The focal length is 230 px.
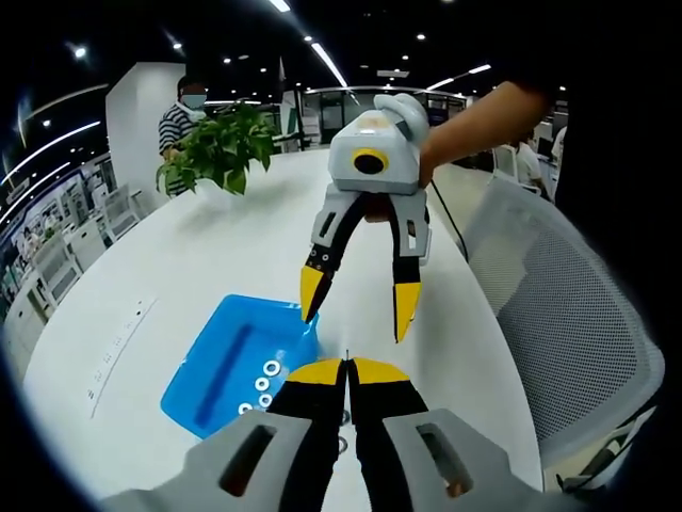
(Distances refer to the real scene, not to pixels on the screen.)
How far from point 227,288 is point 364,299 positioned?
0.228 m

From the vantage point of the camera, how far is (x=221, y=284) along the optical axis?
1.150 ft

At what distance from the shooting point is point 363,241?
0.444 meters

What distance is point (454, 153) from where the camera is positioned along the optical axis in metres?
0.238

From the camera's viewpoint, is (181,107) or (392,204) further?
(181,107)

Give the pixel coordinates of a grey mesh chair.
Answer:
(566, 310)

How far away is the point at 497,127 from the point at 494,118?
0.012m

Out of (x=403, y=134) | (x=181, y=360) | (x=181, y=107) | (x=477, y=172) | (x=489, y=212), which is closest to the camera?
(x=403, y=134)

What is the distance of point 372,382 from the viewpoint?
0.267 ft

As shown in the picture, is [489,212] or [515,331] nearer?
[515,331]

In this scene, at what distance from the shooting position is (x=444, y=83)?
13.384 ft

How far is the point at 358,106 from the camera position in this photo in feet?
16.624

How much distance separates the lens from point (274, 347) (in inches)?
9.71

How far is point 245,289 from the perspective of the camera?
338 mm

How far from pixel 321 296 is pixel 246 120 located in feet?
2.066

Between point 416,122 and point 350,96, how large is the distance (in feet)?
20.858

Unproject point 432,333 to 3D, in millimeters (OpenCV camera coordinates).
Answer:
(107, 94, 255)

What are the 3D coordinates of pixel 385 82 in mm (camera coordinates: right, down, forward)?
(1024, -4528, 4495)
